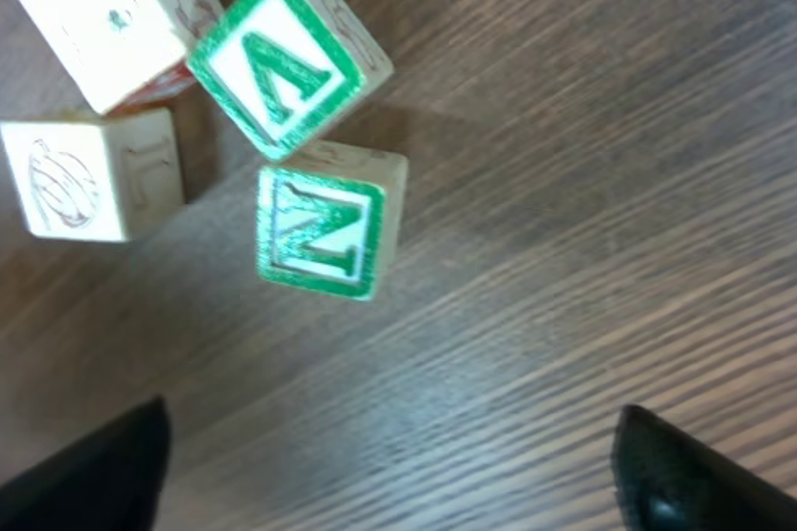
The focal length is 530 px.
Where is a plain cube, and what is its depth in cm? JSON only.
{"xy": [97, 178], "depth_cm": 12.8}
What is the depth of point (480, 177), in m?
0.140
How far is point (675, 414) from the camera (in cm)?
15.5
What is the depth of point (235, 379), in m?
0.183
